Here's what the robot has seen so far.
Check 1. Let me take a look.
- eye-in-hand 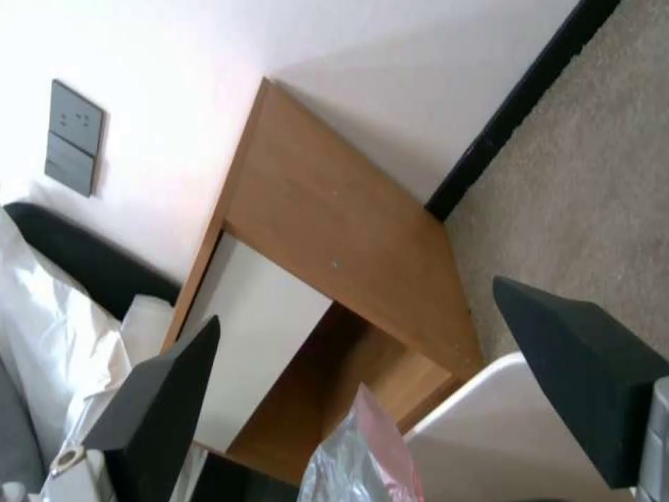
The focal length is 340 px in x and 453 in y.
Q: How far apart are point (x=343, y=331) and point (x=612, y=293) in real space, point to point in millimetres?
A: Going straight from point (x=343, y=331) to point (x=612, y=293) covers 529 millimetres.
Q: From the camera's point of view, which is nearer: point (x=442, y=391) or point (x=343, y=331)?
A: Comparing point (x=442, y=391) with point (x=343, y=331), the nearer to the camera is point (x=442, y=391).
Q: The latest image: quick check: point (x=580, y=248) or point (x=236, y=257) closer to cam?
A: Of point (x=580, y=248) and point (x=236, y=257), the one in front from the camera's view is point (x=236, y=257).
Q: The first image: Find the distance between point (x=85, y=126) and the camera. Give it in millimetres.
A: The distance between the lens and point (x=85, y=126) is 662 millimetres.
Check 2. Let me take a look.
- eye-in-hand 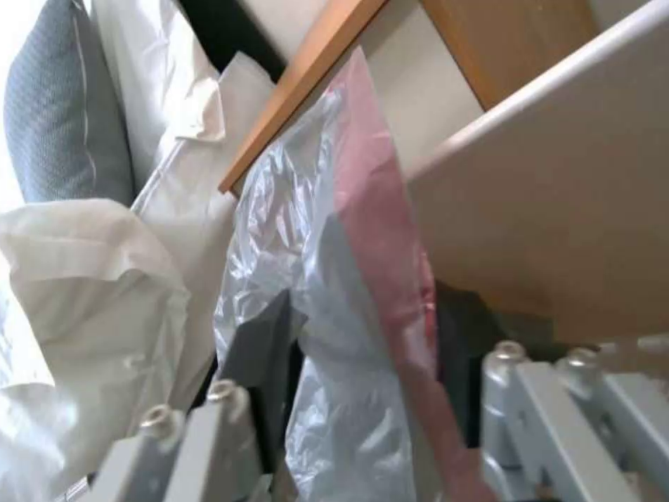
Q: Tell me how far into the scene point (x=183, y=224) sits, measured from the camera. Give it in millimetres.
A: Along the camera's viewing axis, point (x=183, y=224) is 549 millimetres out.
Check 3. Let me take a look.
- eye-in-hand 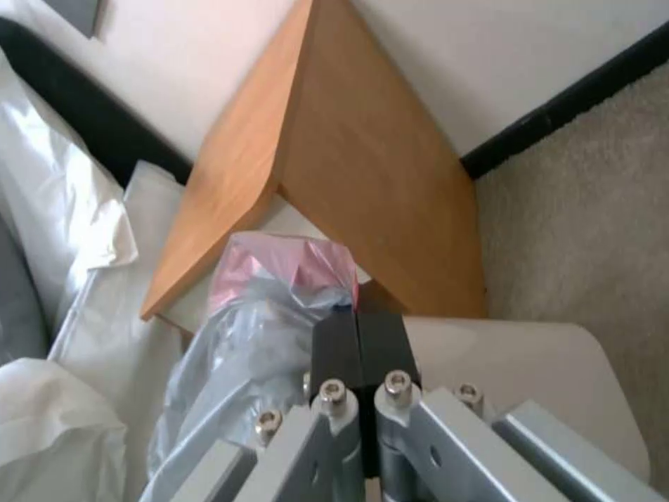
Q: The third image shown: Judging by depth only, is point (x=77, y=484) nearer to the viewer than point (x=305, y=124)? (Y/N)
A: N
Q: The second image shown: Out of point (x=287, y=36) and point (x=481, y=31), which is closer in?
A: When point (x=287, y=36) and point (x=481, y=31) are compared by distance to the camera, the closer is point (x=481, y=31).
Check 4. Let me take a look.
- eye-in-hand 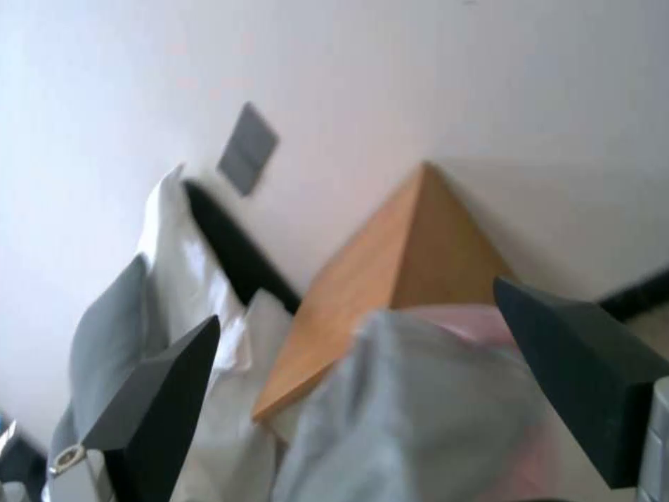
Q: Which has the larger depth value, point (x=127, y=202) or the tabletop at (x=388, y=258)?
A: Of the pair point (x=127, y=202) and the tabletop at (x=388, y=258), the one farther out is point (x=127, y=202).
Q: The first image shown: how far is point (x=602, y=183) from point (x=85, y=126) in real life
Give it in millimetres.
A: As the crow flies, point (x=85, y=126) to point (x=602, y=183) is 890 millimetres.
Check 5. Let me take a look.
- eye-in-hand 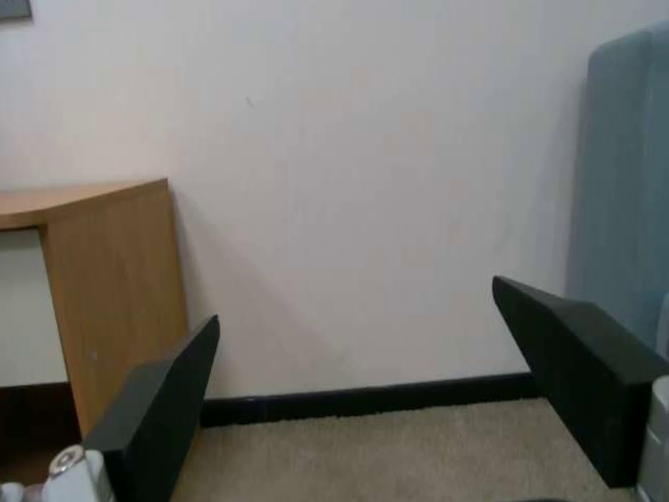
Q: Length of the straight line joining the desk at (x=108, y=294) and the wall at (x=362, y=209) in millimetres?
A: The desk at (x=108, y=294) and the wall at (x=362, y=209) are 456 millimetres apart.
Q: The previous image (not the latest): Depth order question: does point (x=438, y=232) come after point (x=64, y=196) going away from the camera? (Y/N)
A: N
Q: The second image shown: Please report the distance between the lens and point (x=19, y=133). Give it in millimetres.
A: Point (x=19, y=133) sits 581 millimetres from the camera.
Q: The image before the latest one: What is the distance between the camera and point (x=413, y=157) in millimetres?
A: Relative to the camera, point (x=413, y=157) sits at a depth of 658 millimetres.
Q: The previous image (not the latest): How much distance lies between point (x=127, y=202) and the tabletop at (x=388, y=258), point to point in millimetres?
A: The segment joining point (x=127, y=202) and the tabletop at (x=388, y=258) has a length of 912 millimetres.
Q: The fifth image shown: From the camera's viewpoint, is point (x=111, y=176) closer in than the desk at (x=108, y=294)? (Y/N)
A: N
